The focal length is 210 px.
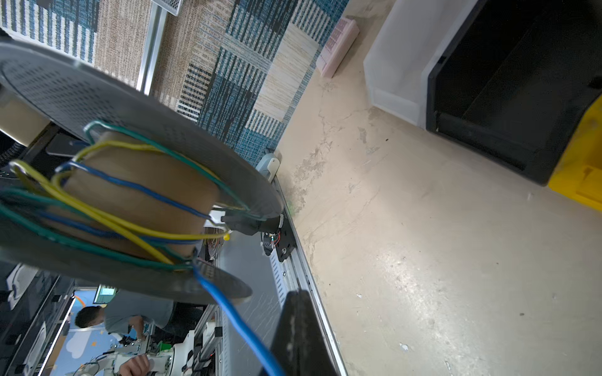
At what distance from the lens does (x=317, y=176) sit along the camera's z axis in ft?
1.601

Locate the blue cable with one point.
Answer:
(234, 322)

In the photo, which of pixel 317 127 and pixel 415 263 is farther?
pixel 317 127

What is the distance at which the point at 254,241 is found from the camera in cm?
69.4

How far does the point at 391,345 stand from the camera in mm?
271

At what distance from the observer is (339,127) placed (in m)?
0.460

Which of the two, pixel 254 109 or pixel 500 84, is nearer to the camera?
pixel 500 84

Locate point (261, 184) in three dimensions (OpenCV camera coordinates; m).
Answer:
(-0.023, -0.001, 0.132)

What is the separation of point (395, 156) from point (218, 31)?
55.3 centimetres

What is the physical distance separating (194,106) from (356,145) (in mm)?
522

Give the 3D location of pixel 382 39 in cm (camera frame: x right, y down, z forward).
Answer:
(12.2, -19.5, 30.2)

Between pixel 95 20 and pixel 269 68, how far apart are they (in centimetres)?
41.3

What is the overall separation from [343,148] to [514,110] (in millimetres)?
251

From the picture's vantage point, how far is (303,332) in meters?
0.069

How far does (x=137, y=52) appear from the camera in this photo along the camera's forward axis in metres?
0.540

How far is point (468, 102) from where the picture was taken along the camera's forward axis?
24.9 centimetres

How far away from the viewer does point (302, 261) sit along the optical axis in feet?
1.527

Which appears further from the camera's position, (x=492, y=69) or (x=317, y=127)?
(x=317, y=127)
